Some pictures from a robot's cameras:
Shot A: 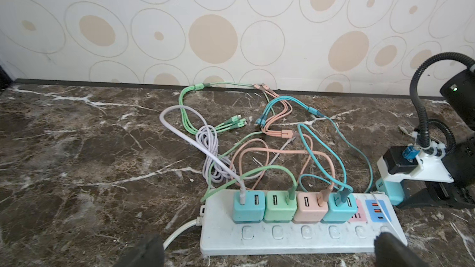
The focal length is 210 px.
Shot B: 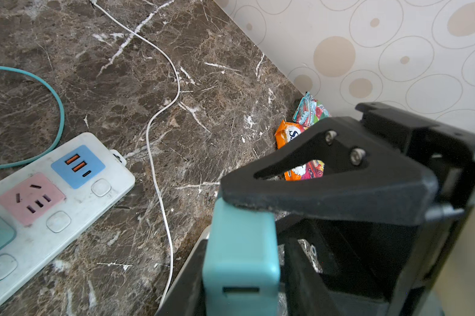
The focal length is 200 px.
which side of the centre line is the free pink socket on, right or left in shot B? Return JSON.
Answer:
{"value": "left"}
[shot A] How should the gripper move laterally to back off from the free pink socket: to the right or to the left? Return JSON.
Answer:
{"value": "left"}
